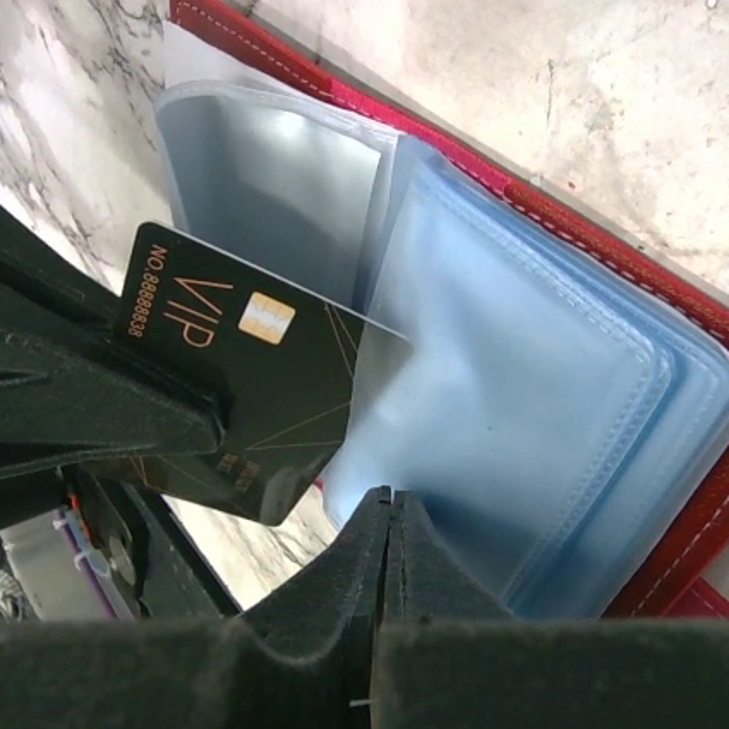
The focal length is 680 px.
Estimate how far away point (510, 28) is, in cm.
10.2
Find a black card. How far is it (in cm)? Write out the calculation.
Location: (234, 326)
Opposite edges: (144, 354), (347, 414)
Size in the image = sqrt((347 - 144)^2 + (414 - 354)^2) = 212 px
Physical size: about 4.4 cm
Depth = focal length * physical size / size in the image = 680 * 4.4 / 212 = 14.1 cm
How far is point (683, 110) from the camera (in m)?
0.088
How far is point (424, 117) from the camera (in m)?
0.120
